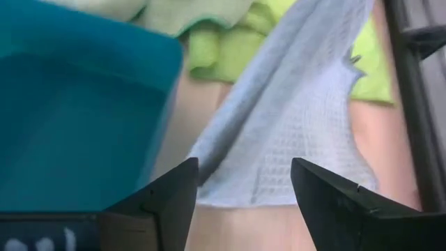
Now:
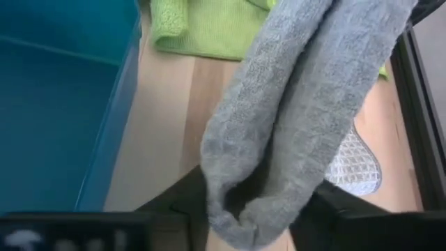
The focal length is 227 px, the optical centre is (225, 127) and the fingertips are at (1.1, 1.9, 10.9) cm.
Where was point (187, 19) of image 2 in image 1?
[217, 53]
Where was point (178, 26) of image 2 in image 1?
[209, 58]
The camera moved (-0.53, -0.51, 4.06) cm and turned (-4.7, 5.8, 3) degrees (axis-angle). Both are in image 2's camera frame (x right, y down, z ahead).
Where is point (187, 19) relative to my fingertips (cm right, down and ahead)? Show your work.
In image 1: (217, 53)
Lens distortion: small, but the shift is too small to rely on once the turn is undone
Depth ≈ 20.6 cm
Right of the camera = (x − centre x) × depth ÷ focal length = (187 − 225) × 20.6 ÷ 227 = -3.4 cm
Down from the camera = (y − centre y) × depth ÷ focal length = (19 − 127) × 20.6 ÷ 227 = -9.8 cm
Offset = (right, down, depth) − fingertips = (-3.4, -9.8, 20.6) − (1.1, 1.9, 10.9) = (-4.5, -11.7, 9.7) cm
Is that point where the fingertips would close? no
